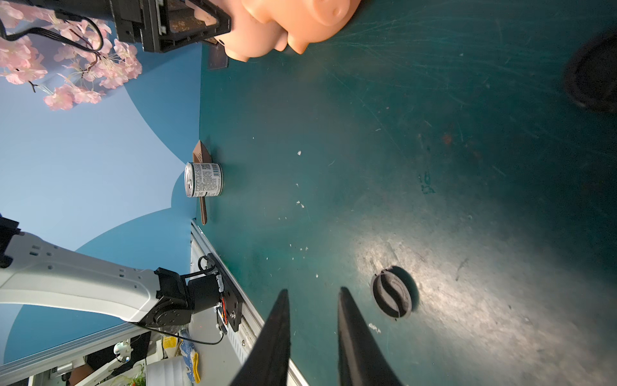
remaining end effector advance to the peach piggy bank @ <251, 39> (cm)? 24.7 cm
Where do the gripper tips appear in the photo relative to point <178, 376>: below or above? Above
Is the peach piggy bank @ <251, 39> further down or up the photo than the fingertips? Up
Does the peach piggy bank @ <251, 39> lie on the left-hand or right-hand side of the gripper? Left
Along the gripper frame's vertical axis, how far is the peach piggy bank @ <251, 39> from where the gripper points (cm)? Up 11.4 cm
